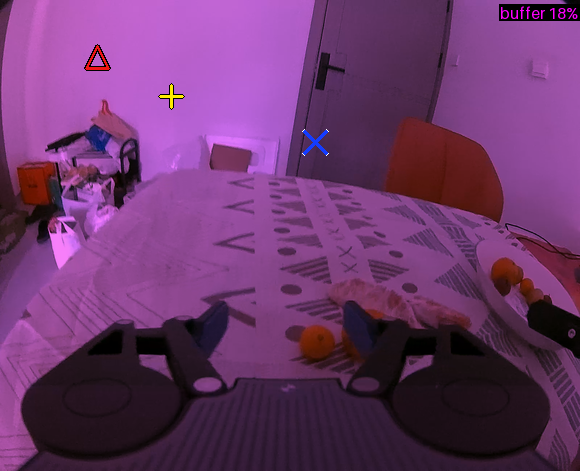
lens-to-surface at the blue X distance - 159.8 centimeters
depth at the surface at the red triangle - 115.0 centimeters
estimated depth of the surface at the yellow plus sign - 139.1 centimeters
